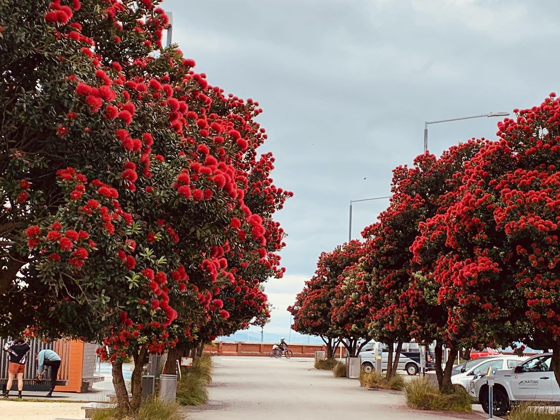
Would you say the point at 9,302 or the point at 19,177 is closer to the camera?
the point at 19,177

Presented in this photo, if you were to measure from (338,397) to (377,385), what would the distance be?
4.79m

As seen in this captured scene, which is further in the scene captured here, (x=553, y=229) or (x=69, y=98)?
(x=553, y=229)

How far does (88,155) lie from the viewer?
22.4 ft

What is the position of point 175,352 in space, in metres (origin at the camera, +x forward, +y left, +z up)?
(19.11, 2.78, -3.82)

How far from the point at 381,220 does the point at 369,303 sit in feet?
9.08

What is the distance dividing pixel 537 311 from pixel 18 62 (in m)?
9.92

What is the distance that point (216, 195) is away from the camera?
747cm

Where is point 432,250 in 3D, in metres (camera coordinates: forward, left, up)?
(17.89, -3.82, -1.01)

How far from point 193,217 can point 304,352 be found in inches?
2461

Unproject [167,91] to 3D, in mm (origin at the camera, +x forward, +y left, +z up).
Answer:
(8125, 1283, 1345)

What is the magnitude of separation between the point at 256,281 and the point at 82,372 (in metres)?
6.08

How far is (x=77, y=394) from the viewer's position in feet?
64.0

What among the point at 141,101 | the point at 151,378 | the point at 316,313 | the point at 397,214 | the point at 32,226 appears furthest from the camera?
the point at 316,313

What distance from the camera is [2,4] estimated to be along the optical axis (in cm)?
639

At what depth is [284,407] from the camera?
18.4 m

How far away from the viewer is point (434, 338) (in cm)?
1933

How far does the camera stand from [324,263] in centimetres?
4031

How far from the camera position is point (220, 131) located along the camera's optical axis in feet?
30.7

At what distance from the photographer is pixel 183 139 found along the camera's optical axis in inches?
329

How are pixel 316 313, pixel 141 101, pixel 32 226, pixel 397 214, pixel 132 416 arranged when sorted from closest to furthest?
pixel 32 226 → pixel 141 101 → pixel 132 416 → pixel 397 214 → pixel 316 313

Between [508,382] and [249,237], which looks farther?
[508,382]

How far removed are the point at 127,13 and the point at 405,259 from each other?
13.7 m
